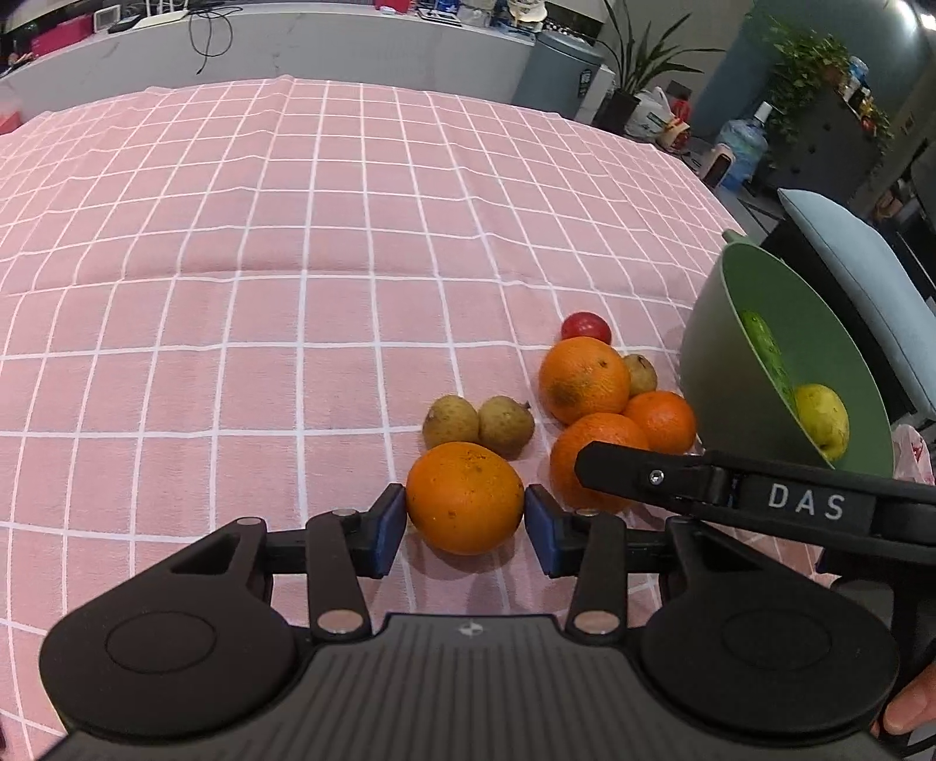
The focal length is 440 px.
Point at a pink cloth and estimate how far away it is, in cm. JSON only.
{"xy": [245, 281], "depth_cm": 21.8}
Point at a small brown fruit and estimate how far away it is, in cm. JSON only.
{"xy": [453, 418], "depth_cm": 18.8}
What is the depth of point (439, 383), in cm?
21.9
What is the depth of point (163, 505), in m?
0.147
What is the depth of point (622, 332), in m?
0.281
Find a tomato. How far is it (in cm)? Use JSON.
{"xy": [583, 323], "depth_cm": 24.2}
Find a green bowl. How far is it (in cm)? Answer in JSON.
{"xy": [742, 413], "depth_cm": 19.7}
